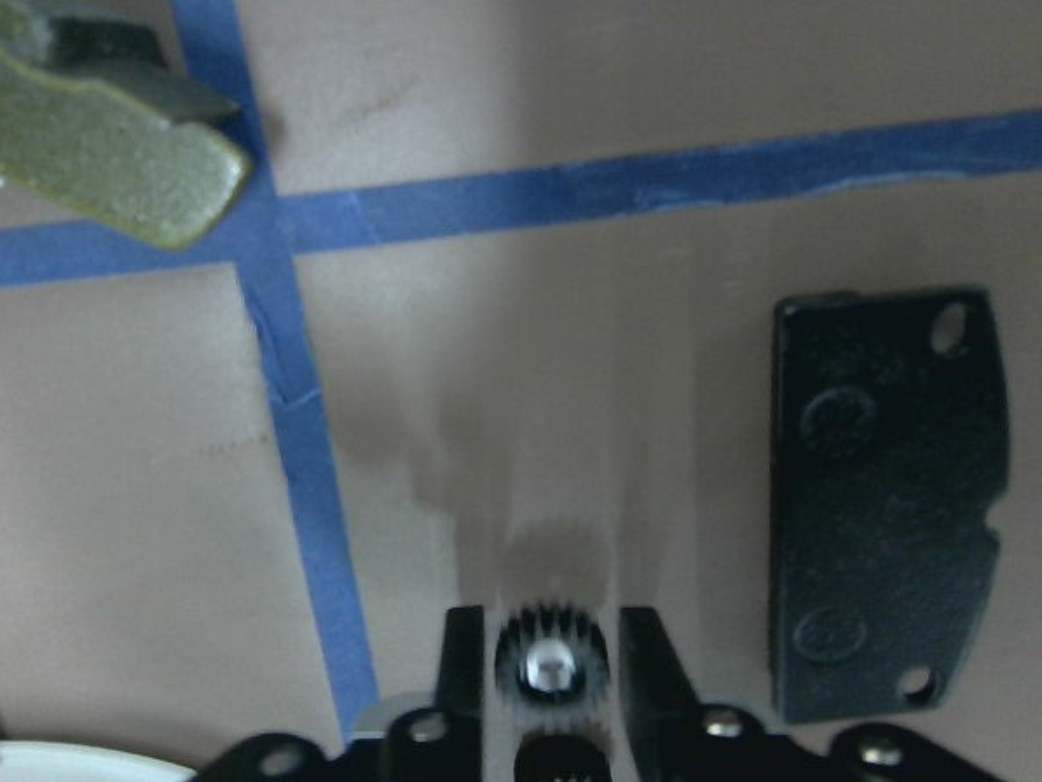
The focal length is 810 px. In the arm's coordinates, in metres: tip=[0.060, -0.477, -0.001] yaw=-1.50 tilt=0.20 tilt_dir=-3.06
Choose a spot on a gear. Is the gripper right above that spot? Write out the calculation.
Gear: pixel (550, 651)
Spot straight below the gripper: (551, 656)
Gap right in the image: about 0.000 m
Gap up in the image: about 0.005 m
Image right, in the arm's axes = (cos(yaw), sin(yaw)) = (cos(-1.50), sin(-1.50)) = (0.071, -0.997)
Image up, in the arm's axes = (-sin(yaw), cos(yaw)) = (0.997, 0.071)
Move = gap right * image right + gap up * image up = 0.000 * (0.071, -0.997) + 0.005 * (0.997, 0.071) = (0.005, 0.000) m
Goal = tip + move = (0.060, -0.477) + (0.005, 0.000) = (0.065, -0.477) m
Length of the move = sqrt(0.005^2 + 0.000^2) = 0.005 m
Lined up (within 0.02 m)? 0.005 < 0.02, so yes
